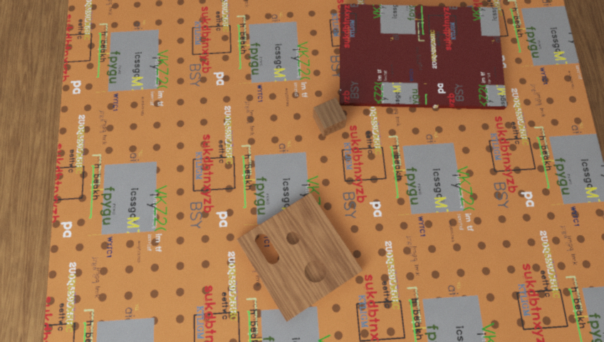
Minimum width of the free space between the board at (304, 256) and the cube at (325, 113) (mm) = 86 mm
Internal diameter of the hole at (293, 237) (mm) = 18 mm
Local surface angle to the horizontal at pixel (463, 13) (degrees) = 0°
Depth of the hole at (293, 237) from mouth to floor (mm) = 6 mm
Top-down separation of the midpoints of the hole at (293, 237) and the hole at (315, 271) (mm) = 53 mm
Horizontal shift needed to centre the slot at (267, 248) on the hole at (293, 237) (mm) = 37 mm
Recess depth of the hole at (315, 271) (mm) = 4 mm
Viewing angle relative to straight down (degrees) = 16°
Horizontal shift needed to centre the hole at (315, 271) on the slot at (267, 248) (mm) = 71 mm
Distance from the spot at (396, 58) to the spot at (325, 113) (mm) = 149 mm
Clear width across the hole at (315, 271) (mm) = 29 mm
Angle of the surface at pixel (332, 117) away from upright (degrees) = 90°
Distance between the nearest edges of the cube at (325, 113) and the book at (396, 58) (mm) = 8 mm
